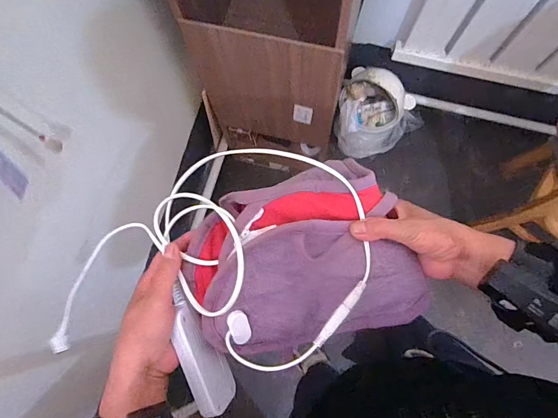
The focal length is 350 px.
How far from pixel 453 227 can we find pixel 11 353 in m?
0.776

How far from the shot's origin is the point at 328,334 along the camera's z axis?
32.4cm

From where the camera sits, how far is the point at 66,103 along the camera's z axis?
654mm

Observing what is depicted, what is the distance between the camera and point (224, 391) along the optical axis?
0.360 metres

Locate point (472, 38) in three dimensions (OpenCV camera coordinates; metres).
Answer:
(0.587, -0.518, 1.076)

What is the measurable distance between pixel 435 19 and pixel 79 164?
1039 millimetres

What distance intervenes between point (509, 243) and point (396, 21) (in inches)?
39.07

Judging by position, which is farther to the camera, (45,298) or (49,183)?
(45,298)

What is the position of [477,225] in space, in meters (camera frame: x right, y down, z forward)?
(0.686, 0.056, 1.224)

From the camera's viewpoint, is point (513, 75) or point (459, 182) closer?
point (513, 75)

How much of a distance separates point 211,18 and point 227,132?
15.89 inches

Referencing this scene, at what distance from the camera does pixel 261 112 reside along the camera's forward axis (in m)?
1.024

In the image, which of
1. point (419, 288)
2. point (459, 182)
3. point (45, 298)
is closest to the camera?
point (419, 288)

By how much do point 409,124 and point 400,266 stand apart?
1.031 m

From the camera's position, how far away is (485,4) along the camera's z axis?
3.180 ft

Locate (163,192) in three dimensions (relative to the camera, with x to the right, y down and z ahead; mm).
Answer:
(-360, -50, 1108)

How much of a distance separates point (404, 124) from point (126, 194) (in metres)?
0.944

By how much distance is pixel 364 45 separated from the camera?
119.8 cm

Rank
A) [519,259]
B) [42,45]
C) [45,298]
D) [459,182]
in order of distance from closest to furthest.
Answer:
[519,259] < [42,45] < [45,298] < [459,182]

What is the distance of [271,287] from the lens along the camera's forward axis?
347mm

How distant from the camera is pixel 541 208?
1.009m

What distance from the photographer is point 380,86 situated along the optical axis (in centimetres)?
116.1

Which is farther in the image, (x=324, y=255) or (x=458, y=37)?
(x=458, y=37)
